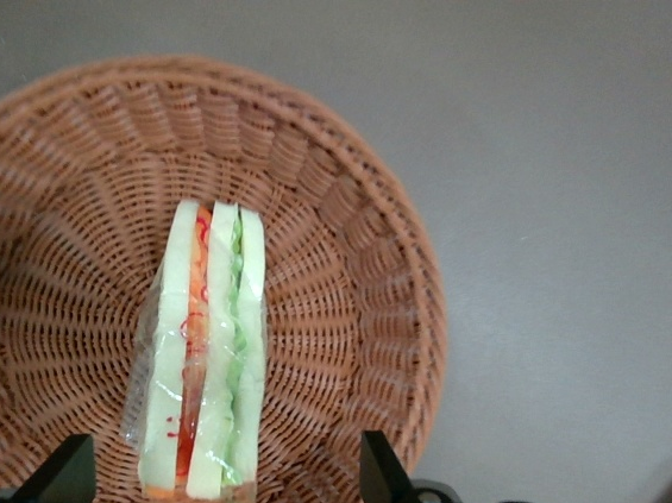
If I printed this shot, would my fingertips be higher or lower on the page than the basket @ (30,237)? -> lower
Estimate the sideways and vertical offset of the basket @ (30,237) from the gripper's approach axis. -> 14.4 cm to the left / 6.6 cm up
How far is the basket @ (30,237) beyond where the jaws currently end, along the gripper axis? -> 12.2 cm
